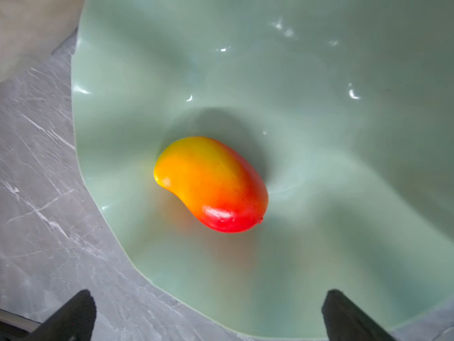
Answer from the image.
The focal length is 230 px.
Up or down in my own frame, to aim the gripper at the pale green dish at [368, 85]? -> up
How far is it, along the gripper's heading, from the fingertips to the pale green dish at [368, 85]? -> about 80 mm
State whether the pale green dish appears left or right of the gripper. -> right
